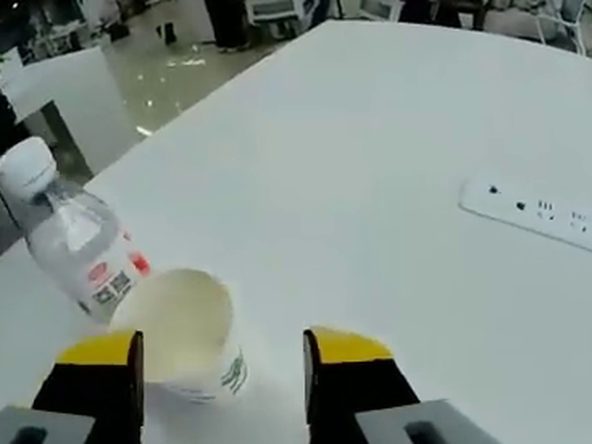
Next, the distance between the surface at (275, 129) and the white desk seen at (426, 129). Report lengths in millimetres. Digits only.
200
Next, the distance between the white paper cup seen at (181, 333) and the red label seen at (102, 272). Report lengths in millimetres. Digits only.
59
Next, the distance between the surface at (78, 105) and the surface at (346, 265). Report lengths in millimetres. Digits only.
1849
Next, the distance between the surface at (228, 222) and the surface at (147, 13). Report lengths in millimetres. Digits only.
5122
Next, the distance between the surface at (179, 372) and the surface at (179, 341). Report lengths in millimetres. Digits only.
18
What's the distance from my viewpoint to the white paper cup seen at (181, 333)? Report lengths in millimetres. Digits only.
164
